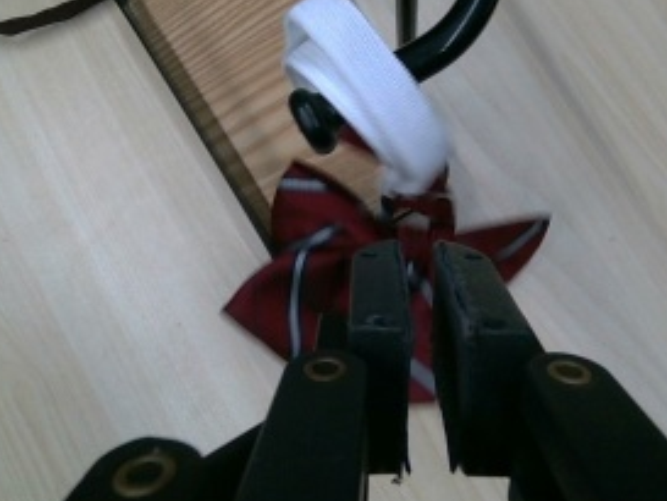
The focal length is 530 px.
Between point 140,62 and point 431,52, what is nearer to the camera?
point 431,52

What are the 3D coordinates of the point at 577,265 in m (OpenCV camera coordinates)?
(0.132, 0.008, 0.280)

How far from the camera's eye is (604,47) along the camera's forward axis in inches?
11.35

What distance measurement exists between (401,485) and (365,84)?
240 millimetres

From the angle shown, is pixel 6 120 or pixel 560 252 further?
pixel 6 120

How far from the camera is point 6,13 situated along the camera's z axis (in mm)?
313

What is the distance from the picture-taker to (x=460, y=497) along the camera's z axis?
0.908 feet

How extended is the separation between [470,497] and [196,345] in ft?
0.55

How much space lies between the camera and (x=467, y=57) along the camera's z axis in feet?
0.96

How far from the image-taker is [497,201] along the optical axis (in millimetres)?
286

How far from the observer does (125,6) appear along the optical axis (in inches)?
11.71

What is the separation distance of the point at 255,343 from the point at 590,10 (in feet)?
0.87

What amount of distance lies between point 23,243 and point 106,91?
96 millimetres

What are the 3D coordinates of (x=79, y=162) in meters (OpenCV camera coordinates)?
(-0.141, -0.049, 0.303)

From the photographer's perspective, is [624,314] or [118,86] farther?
[118,86]

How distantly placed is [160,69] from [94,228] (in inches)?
3.74

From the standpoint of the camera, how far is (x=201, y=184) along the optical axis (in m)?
0.30

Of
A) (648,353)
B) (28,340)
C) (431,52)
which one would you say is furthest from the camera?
(28,340)

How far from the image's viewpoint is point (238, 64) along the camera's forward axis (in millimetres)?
291

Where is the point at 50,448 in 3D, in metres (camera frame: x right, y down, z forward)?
(-0.151, 0.106, 0.293)

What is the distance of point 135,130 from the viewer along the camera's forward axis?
0.992ft

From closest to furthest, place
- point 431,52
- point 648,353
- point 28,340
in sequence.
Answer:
point 431,52 < point 648,353 < point 28,340

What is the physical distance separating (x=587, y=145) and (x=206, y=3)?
22.5 cm
